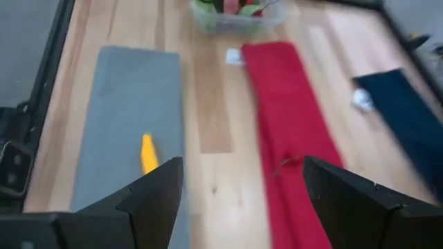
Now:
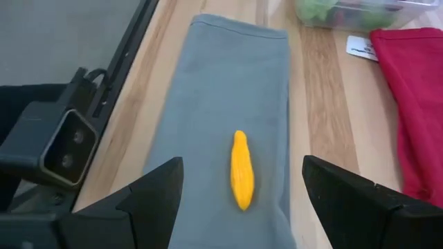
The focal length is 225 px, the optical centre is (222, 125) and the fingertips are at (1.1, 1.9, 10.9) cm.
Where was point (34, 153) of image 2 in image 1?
out of view
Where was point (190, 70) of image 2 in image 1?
[104, 93]
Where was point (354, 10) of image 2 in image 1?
[232, 23]
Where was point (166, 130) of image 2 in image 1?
[90, 143]
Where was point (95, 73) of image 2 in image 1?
[20, 107]
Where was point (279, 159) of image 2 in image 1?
[176, 149]
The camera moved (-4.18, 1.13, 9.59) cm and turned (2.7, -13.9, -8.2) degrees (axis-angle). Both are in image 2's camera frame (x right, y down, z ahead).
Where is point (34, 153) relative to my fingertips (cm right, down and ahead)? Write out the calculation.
Match in image 1: out of view, so can't triangulate
Depth: about 12.4 cm
Right of the camera = (x - centre x) * depth / focal length = (34 - 222) * 12.4 / 225 = -10.4 cm
Down from the camera = (y - centre y) * depth / focal length = (153 - 125) * 12.4 / 225 = 1.5 cm
Offset = (right, down, depth) - fingertips = (-10.4, 1.5, 12.4) - (1.1, 1.9, 10.9) = (-11.5, -0.4, 1.5) cm
Would closing now pinch that exact spot? no
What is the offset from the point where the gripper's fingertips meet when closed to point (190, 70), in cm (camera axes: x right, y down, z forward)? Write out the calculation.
Match in image 1: (104, 93)
Lens distortion: small
Without the rotation = (104, 93) rotated by (-2.7, 13.9, 8.2) degrees = (172, 95)
Parallax in y = 95 - 70 = 25 px
Pixels from centre = 95 - 125 = -30 px
Depth = (focal length * move down - pixels from centre * move ahead) / parallax = (225 * 1.13 - (-30) * 9.59) / 25 = (254.25 - (-287.7)) / 25 = 541.95 / 25 = 21.7 cm
Right of the camera = (x - centre x) * depth / focal length = (190 - 222) * 21.7 / 225 = -3.1 cm
Down from the camera = (y - centre y) * depth / focal length = (70 - 125) * 21.7 / 225 = -5.3 cm
Offset = (right, down, depth) - fingertips = (-3.1, -5.3, 21.7) - (1.1, 1.9, 10.9) = (-4.2, -7.2, 10.8) cm
Would closing now pinch that exact spot? no
